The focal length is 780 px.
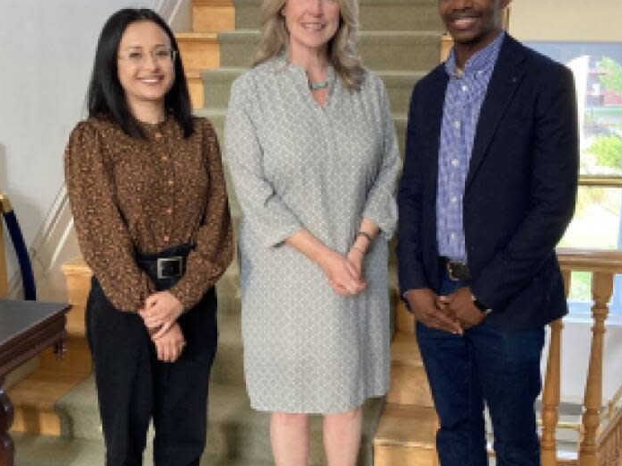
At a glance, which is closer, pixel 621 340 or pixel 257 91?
pixel 257 91

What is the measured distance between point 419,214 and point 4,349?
100cm

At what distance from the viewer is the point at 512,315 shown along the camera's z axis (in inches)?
64.0

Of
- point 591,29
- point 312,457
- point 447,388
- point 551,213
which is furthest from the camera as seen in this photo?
point 591,29

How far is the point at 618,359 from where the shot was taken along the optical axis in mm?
6450

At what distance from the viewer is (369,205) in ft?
5.95

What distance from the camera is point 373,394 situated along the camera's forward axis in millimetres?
1924

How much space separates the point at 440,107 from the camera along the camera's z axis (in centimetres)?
169

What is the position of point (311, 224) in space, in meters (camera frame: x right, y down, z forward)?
(0.00, -0.02, 1.77)

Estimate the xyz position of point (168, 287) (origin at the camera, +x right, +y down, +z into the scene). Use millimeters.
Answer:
(-322, 123, 1770)

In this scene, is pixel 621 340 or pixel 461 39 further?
pixel 621 340

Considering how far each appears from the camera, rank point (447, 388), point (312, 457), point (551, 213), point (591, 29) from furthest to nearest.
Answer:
1. point (591, 29)
2. point (312, 457)
3. point (447, 388)
4. point (551, 213)

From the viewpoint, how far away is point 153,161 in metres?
1.72

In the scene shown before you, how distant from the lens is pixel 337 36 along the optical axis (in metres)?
1.78

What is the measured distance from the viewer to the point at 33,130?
277 cm

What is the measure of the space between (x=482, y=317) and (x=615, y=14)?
5130 millimetres

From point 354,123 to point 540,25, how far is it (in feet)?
16.0

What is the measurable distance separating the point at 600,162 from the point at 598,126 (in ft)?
0.98

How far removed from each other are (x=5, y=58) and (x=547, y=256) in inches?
74.2

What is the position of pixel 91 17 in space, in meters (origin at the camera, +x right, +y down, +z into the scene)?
(-0.87, -0.85, 3.14)

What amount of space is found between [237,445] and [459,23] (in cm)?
157

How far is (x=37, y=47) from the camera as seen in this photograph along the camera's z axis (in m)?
2.77

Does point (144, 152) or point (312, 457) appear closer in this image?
point (144, 152)
